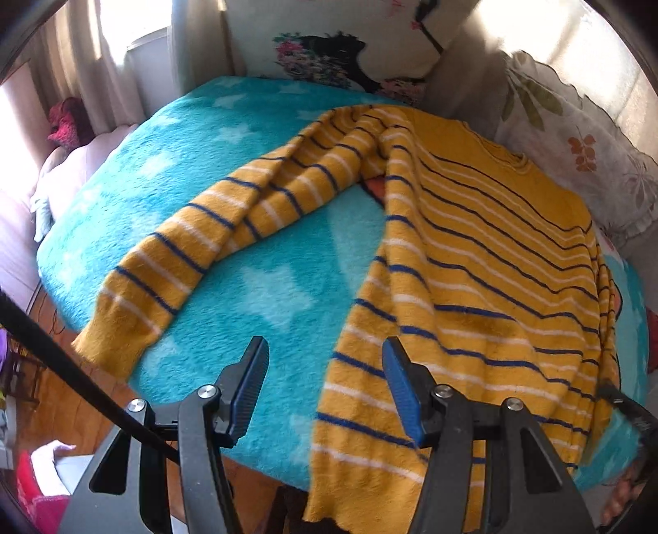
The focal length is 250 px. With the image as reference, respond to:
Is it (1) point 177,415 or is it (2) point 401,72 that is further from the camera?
(2) point 401,72

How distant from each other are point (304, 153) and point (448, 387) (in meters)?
0.226

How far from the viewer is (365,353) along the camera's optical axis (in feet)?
0.515

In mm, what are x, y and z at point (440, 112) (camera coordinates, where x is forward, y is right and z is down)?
(363, 214, -306)

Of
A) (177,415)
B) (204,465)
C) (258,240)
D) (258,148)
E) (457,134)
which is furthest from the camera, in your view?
(457,134)

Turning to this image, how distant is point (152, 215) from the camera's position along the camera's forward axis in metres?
0.206

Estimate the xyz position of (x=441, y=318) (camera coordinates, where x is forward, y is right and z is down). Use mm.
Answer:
(168, 84, 31)

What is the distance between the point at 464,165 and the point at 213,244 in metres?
0.289

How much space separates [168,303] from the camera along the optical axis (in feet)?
0.530

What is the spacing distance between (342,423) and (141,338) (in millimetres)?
154

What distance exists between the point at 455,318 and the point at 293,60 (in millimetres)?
413

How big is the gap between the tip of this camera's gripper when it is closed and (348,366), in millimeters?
34

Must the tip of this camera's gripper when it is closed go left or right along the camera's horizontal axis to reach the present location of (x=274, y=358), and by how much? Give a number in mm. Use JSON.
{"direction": "left", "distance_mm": 35}

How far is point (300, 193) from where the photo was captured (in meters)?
0.202

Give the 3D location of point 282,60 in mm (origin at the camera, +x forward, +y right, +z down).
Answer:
(292, -70, -347)

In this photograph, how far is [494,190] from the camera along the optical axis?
242 mm

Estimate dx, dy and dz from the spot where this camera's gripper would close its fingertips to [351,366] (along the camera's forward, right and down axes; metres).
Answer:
(0.021, 0.016, 0.023)

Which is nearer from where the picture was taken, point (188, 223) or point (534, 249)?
point (188, 223)

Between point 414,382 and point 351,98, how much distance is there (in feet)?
1.299

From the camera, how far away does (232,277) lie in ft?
0.600

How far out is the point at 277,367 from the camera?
0.158 m

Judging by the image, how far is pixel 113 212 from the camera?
205mm

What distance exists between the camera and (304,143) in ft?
0.747

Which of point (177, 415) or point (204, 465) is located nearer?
point (204, 465)

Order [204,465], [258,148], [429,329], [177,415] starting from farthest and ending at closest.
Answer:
1. [258,148]
2. [429,329]
3. [177,415]
4. [204,465]

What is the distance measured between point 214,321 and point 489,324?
0.676 ft

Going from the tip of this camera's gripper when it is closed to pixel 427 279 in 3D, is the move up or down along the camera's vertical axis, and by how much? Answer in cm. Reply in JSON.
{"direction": "up", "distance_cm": 3.2}
